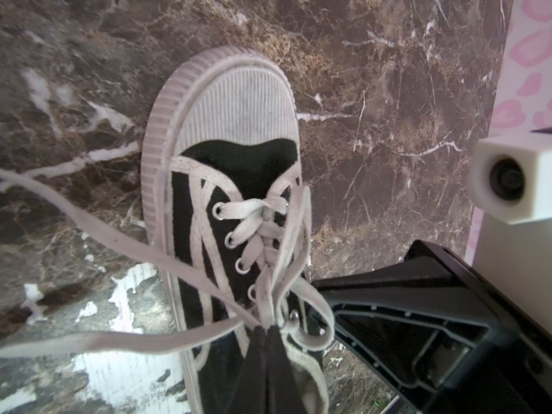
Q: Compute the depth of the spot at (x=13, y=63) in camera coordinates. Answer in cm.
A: 9.4 cm, roughly.
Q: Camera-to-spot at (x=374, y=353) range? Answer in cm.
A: That's 13.0 cm.
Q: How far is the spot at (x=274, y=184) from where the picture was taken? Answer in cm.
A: 13.5 cm from the camera.
